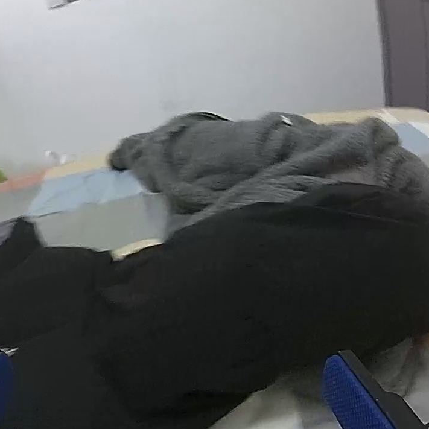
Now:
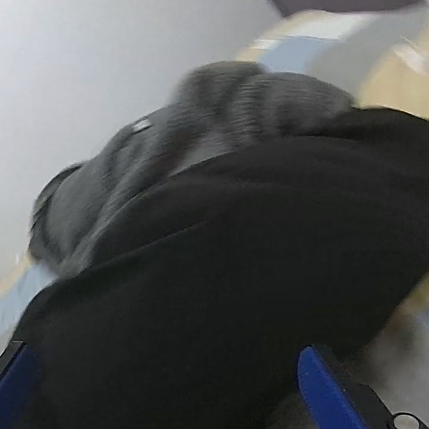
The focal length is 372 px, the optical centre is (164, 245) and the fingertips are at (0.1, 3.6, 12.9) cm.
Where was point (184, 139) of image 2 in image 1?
[352, 159]
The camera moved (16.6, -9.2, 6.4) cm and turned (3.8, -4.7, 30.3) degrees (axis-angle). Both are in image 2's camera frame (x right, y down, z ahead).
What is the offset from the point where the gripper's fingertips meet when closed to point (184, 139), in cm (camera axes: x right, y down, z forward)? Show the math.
In image 1: (352, 159)
Lens distortion: too large to triangulate
Estimated depth ≈ 34.3 cm
Right of the camera ≈ 2.0 cm
Down from the camera ≈ -10.1 cm
From the fingertips = (right, down, depth) - fingertips = (2.0, -10.1, 34.3) - (0.1, 3.6, 12.9) = (1.9, -13.7, 21.4) cm
Would the fingertips close on that exact spot? no
